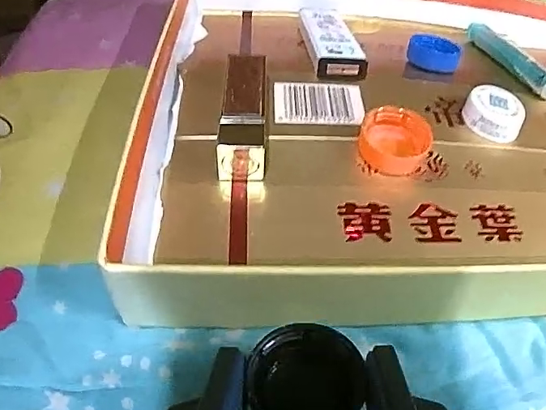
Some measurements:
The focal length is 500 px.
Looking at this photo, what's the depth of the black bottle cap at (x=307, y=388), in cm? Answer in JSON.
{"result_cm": 12.3}
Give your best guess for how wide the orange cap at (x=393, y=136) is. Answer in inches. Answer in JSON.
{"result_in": 1.2}
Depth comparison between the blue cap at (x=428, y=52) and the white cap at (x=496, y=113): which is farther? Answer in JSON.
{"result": "blue cap"}
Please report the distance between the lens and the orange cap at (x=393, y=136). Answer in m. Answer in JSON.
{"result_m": 0.207}
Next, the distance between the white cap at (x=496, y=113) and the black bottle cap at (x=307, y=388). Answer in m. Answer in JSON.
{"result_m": 0.160}
